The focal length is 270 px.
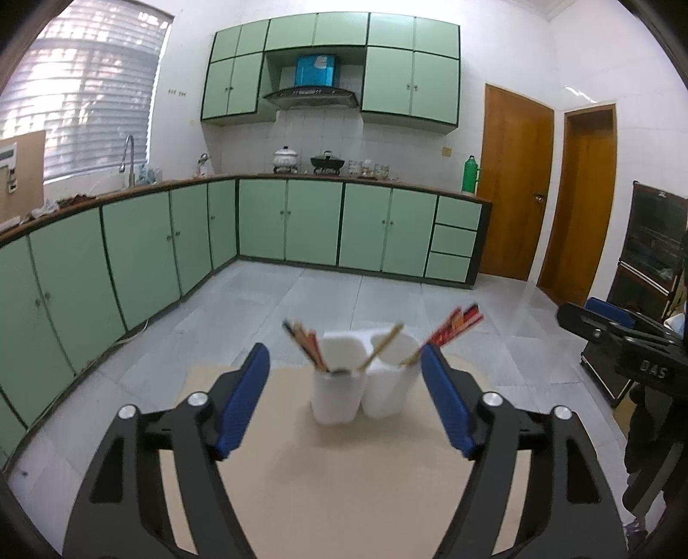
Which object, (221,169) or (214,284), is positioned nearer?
(214,284)

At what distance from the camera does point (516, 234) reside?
2163mm

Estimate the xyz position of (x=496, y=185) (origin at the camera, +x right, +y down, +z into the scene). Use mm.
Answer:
(1382, -893, 2022)

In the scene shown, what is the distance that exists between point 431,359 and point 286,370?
34.9cm

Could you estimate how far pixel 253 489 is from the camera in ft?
0.720

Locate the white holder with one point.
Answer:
(370, 388)

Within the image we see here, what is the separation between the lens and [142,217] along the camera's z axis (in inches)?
38.90

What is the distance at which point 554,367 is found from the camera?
1080 mm

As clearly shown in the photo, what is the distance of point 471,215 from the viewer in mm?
1714

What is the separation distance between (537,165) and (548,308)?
135.1cm

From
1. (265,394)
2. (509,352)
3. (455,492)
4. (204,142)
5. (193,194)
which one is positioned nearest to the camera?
(455,492)

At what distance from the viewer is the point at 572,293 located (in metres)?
1.690

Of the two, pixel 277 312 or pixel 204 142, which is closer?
pixel 277 312

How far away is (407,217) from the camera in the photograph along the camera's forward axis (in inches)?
71.17

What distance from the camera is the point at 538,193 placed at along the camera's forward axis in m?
1.956

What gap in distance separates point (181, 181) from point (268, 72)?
129.7cm

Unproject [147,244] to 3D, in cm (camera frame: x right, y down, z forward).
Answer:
(-99.5, -19.5, 105.6)

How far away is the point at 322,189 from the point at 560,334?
202.3 cm
